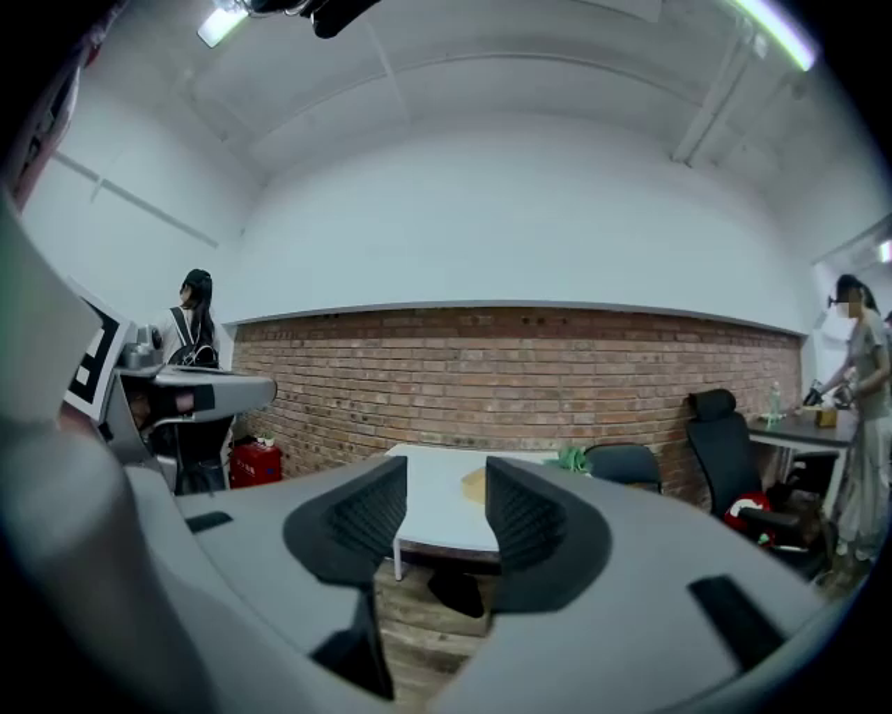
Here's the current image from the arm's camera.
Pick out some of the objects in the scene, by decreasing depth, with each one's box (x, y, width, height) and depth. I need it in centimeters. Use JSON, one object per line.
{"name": "green cloth", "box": [545, 446, 43, 28], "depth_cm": 59.3}
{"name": "cardboard box", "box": [461, 467, 24, 38], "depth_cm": 52.5}

